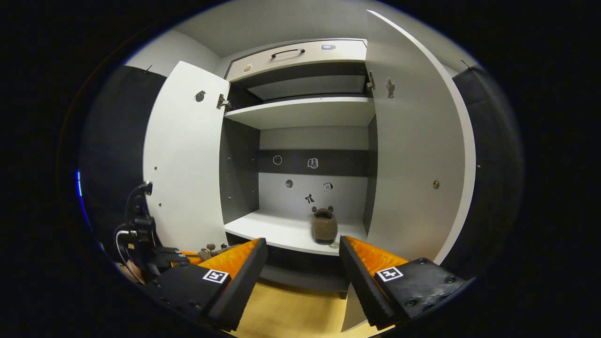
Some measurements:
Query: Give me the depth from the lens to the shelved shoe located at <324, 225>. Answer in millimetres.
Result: about 418 mm
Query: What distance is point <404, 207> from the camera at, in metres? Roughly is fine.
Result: about 0.17 m
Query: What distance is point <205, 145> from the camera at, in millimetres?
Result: about 385 mm
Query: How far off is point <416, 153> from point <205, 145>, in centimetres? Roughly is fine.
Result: about 50 cm
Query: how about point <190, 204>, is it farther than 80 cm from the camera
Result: no
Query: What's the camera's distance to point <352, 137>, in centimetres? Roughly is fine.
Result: about 60 cm
